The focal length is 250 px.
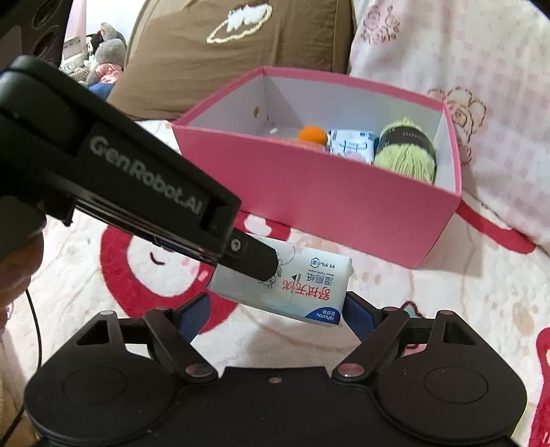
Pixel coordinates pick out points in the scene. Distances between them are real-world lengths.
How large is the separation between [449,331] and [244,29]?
50.1cm

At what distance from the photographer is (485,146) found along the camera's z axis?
0.241m

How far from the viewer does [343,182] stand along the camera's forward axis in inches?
7.81

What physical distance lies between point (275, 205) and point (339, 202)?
0.072 m

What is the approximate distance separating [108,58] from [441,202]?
1316mm

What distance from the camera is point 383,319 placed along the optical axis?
0.300 ft

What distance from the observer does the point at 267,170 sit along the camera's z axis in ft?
0.751

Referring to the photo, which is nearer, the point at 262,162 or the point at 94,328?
the point at 94,328

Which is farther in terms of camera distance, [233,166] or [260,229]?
[260,229]

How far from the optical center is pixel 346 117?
0.342m

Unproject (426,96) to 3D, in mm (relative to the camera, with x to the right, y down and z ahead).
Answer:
(202, -188, 256)

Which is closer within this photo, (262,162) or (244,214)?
(262,162)

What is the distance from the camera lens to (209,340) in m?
0.206

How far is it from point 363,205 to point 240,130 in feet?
0.776

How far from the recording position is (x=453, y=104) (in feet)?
0.820

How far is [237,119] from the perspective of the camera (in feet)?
1.117

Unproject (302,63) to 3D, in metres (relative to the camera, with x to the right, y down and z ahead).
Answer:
(0.043, -0.274, 0.331)

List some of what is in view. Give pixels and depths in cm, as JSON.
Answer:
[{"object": "bear-print blanket", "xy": [86, 275], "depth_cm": 24.6}]
